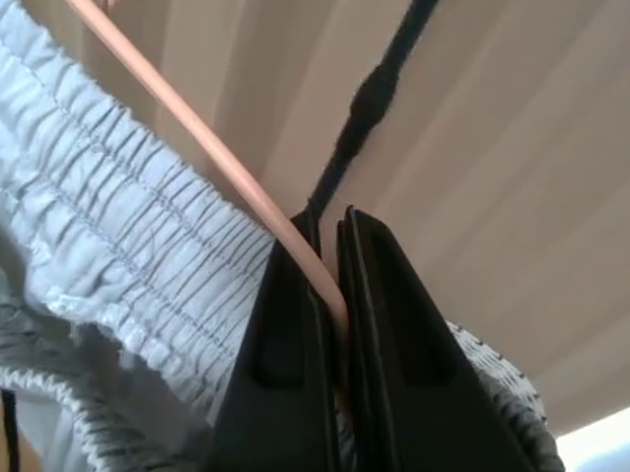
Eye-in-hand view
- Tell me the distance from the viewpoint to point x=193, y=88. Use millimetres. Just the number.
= 777
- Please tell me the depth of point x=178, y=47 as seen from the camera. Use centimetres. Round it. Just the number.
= 73
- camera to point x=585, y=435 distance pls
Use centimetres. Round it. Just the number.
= 106
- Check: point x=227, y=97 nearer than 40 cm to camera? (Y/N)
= N
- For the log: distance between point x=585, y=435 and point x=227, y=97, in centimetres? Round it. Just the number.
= 98
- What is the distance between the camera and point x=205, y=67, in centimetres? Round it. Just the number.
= 74
